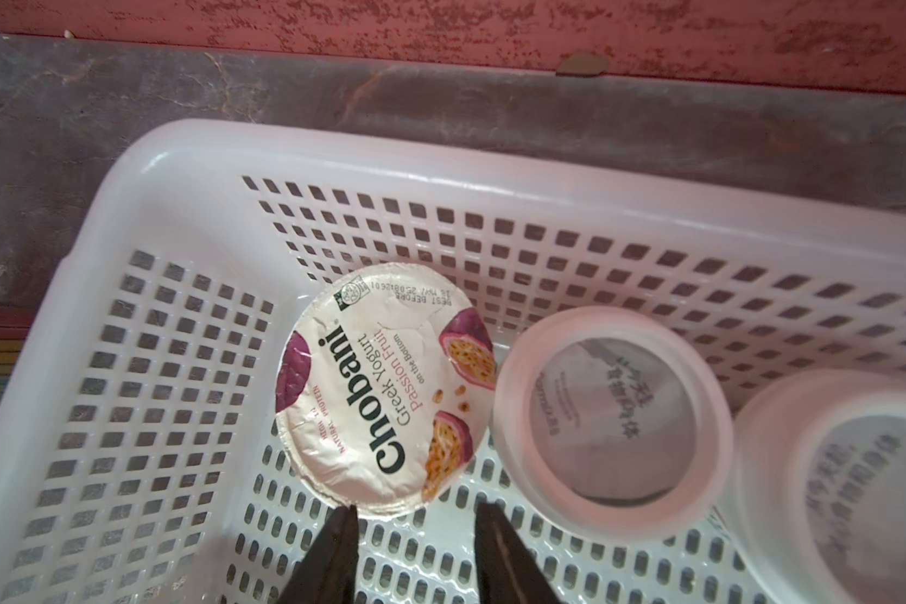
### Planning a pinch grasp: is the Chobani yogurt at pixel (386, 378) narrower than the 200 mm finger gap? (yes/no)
yes

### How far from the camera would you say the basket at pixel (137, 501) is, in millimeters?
The range from the camera to the basket at pixel (137, 501) is 171 mm.

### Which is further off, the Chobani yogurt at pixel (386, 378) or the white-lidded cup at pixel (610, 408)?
Depth comparison of the Chobani yogurt at pixel (386, 378) and the white-lidded cup at pixel (610, 408): the farther is the Chobani yogurt.

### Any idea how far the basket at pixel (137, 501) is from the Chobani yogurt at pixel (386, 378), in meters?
The straight-line distance between the basket at pixel (137, 501) and the Chobani yogurt at pixel (386, 378) is 0.131 m.

